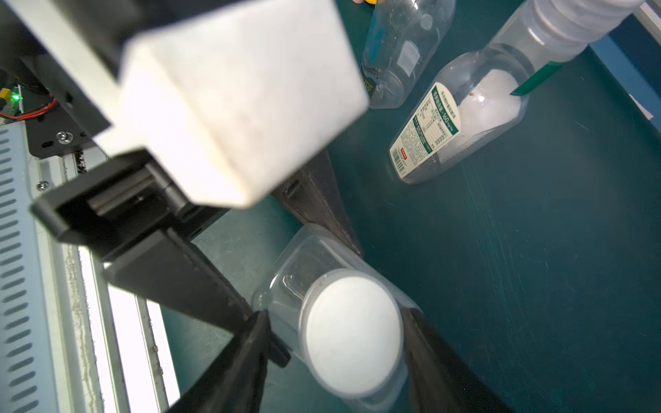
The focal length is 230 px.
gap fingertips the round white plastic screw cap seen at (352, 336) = 0.011 m
